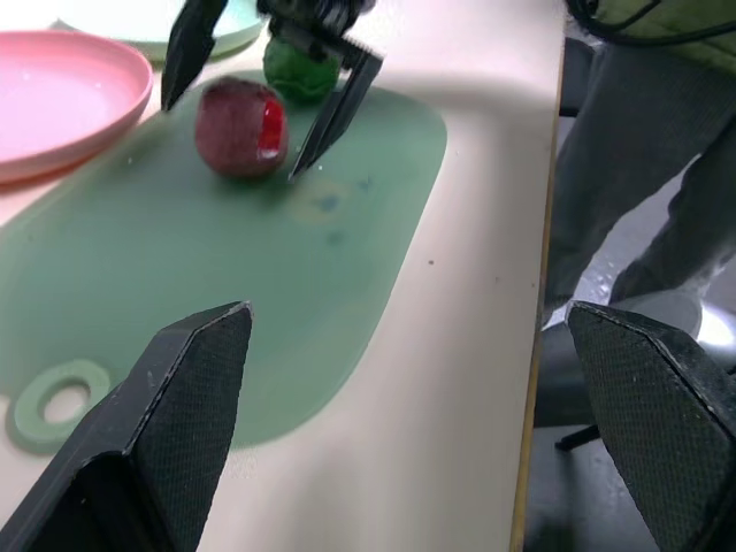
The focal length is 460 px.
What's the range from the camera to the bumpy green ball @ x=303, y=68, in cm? About 31 centimeters from the camera.
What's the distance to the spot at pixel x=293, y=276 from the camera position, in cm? Depth: 23 centimeters.
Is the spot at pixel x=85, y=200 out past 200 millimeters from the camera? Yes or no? Yes.
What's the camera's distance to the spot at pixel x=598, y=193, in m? 0.77 meters, roughly.
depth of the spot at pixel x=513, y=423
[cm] About 19 centimeters.
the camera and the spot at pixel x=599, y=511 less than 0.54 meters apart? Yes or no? No.
